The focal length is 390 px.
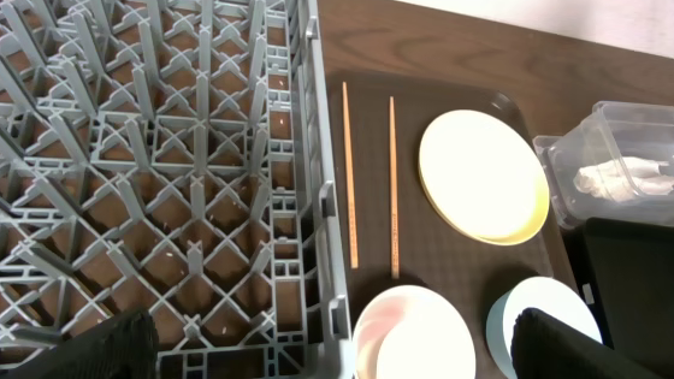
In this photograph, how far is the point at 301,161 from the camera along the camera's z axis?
1.319 ft

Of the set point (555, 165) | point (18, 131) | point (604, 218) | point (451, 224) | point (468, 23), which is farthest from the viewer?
point (468, 23)

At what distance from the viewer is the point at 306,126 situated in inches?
15.55

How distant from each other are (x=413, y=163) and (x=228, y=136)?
0.22 m

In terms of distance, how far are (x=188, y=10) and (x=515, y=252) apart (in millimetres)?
496

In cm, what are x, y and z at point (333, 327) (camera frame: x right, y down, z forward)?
(-0.2, 10.6, 29.7)

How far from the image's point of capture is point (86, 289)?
32.1 centimetres

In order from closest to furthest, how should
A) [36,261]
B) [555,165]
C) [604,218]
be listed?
1. [36,261]
2. [604,218]
3. [555,165]

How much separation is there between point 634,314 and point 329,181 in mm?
446

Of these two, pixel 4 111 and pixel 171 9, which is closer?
pixel 4 111

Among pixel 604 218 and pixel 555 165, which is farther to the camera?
pixel 555 165

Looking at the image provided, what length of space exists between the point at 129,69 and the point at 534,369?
45.5cm

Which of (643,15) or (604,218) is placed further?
(643,15)

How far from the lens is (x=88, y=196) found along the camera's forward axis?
0.36 meters

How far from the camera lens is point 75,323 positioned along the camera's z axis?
1.005 feet

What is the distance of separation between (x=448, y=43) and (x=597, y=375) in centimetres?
60.6

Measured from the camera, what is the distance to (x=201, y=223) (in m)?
0.37

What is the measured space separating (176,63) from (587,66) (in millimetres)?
671

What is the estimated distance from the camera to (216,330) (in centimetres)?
33.9

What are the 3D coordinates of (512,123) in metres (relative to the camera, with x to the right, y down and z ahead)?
(0.250, -0.095, 0.563)

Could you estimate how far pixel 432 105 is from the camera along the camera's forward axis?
53.5cm

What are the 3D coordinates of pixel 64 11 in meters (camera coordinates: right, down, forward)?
(-0.303, -0.198, 0.425)

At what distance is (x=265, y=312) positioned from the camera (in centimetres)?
35.3
